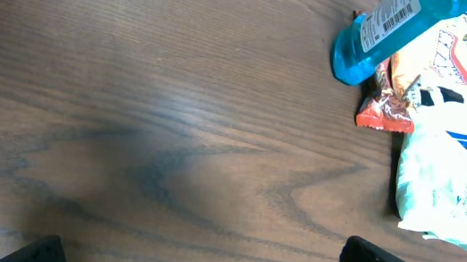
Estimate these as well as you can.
**What movement along the gripper's own three axes takes its tips to the packet at pixel x=437, y=64? Round it. Spell it out.**
Right twenty-eight centimetres; up one centimetre; forward twenty-seven centimetres

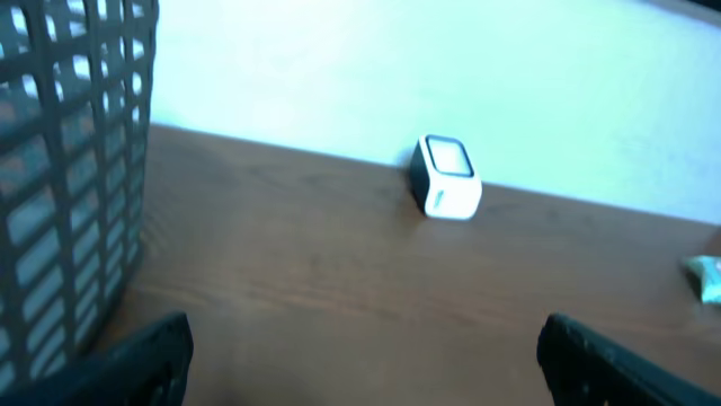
**What movement along the gripper's own three axes takes its tips to the basket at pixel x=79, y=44? Round it. Spell it out.**
Left twelve centimetres; up seven centimetres; forward ten centimetres

